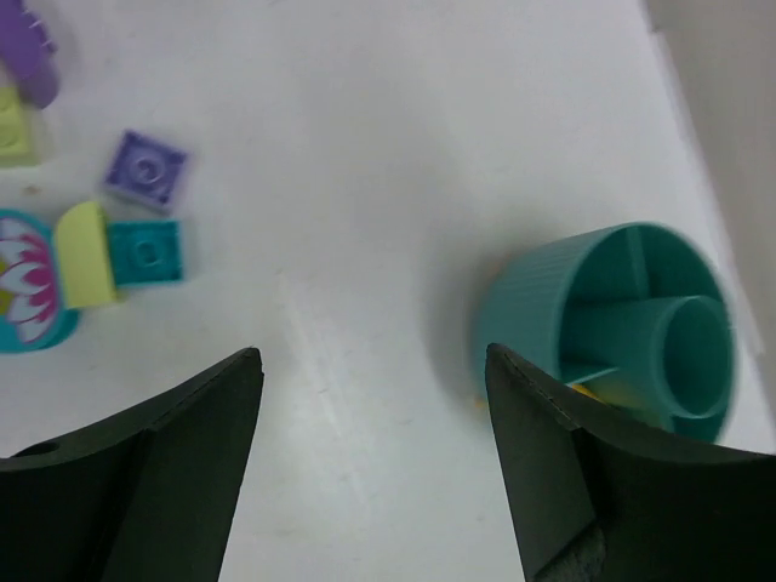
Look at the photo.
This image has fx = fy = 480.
**Question:** Sliding the yellow brick near (17, 152) straight sideways in the image until it meets the purple brick near (147, 169), which direction would it travel: right or left?
**Answer:** right

**Question:** Which direction, left or right as seen by the camera, moves the yellow brick near (17, 152) horizontally farther from the purple brick near (147, 169)?
**Answer:** left

